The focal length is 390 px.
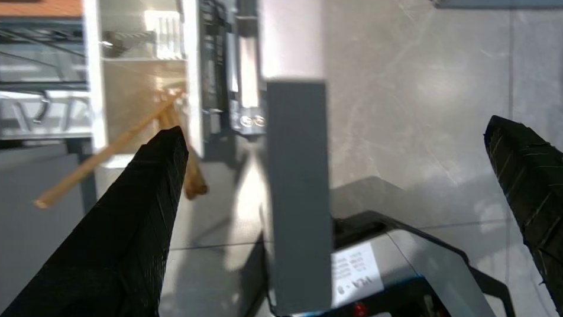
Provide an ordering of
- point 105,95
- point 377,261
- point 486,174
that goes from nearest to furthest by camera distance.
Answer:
point 105,95
point 377,261
point 486,174

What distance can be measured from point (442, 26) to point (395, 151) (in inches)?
12.02

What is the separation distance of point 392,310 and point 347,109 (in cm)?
42.9

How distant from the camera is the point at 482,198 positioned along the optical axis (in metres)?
0.924

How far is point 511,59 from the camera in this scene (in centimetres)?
87.8

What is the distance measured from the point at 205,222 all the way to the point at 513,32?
2.758 feet

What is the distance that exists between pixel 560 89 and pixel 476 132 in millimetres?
239

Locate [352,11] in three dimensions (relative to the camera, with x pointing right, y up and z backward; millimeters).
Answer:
(156, 322, -834)

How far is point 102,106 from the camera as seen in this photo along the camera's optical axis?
29.3 centimetres

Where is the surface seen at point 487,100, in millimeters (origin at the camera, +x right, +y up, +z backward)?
(489, 139, -888)

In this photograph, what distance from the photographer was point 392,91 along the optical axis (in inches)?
34.18

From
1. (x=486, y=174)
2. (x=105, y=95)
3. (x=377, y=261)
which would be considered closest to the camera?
(x=105, y=95)

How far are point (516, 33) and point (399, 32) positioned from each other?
0.951 feet

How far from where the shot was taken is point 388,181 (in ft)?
2.953

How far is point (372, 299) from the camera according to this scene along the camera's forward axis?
0.675 metres

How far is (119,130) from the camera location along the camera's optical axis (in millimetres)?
305

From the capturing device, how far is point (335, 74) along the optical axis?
856mm

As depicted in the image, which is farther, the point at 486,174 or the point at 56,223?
the point at 486,174

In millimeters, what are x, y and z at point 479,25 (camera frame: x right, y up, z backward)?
(457, 309, -860)

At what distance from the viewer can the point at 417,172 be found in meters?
0.902

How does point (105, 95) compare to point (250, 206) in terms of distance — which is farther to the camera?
point (250, 206)

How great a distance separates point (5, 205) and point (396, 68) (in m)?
0.758
